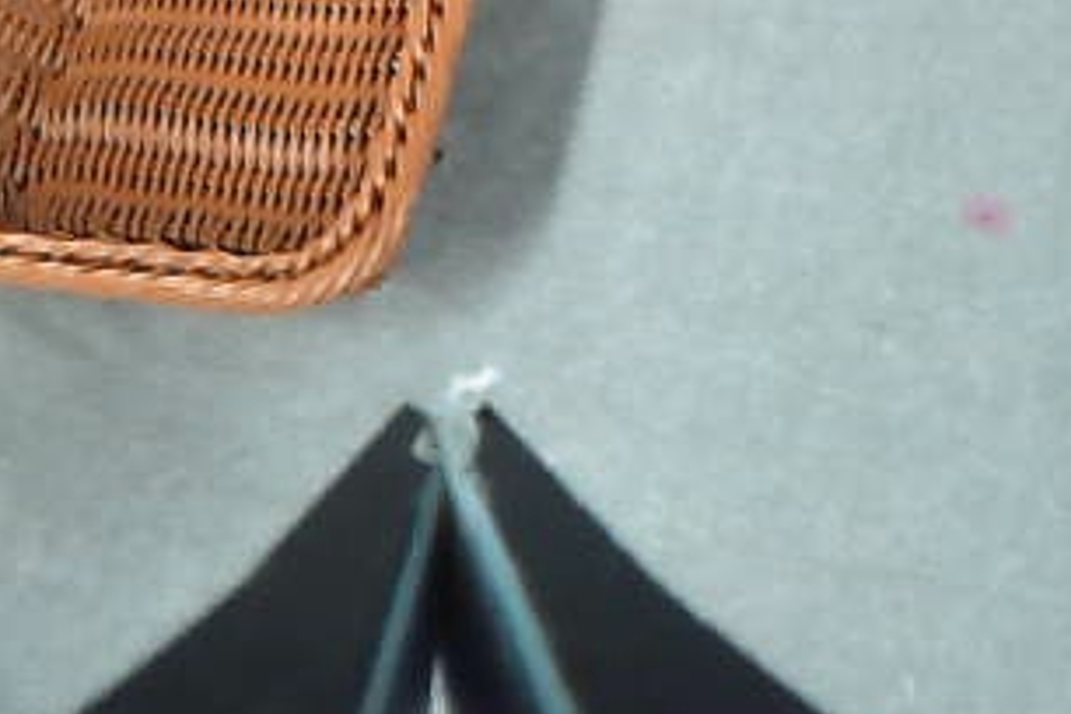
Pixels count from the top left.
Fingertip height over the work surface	269 mm
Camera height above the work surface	393 mm
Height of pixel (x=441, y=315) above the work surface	0 mm
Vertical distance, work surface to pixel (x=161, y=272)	56 mm
